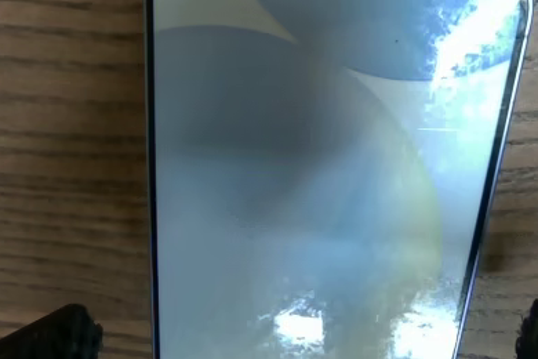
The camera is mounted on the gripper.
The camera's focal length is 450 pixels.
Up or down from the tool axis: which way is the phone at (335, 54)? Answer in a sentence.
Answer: For pointing at the phone at (335, 54), the required vertical shift in the gripper frame is up.
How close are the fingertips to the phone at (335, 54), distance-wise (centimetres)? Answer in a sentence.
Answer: The Euclidean distance from the gripper fingertips to the phone at (335, 54) is 5.8 cm.
